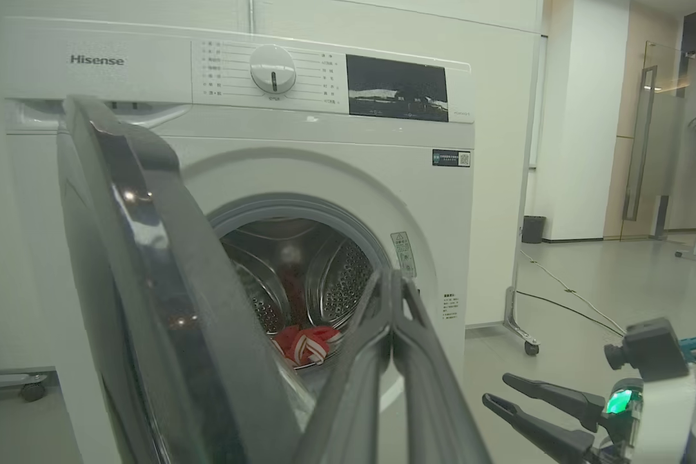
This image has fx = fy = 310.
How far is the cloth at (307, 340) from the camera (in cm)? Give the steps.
Real span: about 6.3 cm
Endpoints: (307, 328), (307, 363)
Apparent span = 363 - 328 = 35 px
Depth = focal length * real span / apparent span = 310 * 6.3 / 35 = 55.8 cm
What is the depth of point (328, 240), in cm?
79.7
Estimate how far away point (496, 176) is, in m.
1.152
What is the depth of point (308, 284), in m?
0.822
